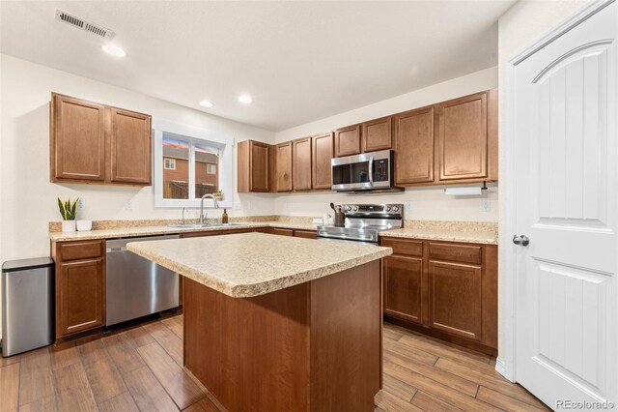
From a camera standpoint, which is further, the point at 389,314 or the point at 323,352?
the point at 389,314

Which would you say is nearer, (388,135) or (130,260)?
(130,260)

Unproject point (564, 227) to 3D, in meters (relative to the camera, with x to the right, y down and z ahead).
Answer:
(1.44, 0.12, 1.49)

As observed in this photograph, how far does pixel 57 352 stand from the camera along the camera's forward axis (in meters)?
2.16

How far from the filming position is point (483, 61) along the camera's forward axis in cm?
254

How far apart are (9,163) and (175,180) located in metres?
1.54

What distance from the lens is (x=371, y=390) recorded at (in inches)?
54.5

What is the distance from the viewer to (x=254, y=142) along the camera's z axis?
14.0ft

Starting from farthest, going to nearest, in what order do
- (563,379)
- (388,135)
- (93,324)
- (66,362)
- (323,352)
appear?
(388,135), (93,324), (66,362), (563,379), (323,352)

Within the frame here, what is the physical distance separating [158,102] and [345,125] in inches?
100

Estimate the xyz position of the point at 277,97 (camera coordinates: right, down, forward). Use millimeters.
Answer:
(-401, -1389, 3395)

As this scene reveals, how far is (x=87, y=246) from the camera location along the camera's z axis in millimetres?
2377

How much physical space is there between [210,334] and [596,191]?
2205mm

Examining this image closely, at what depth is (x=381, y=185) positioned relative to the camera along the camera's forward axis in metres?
3.10

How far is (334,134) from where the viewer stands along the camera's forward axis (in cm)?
369

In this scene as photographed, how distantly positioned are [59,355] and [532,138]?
3.78 meters

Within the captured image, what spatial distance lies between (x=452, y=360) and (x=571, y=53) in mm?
2148

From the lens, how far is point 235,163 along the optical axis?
14.1 ft

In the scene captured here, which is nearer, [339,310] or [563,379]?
[339,310]

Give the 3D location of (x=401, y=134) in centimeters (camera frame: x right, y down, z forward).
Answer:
(104, -80, 298)

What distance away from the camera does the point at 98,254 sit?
2.43 meters

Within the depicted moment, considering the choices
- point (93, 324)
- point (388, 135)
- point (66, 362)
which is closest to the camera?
point (66, 362)

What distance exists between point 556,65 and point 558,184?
2.25 ft
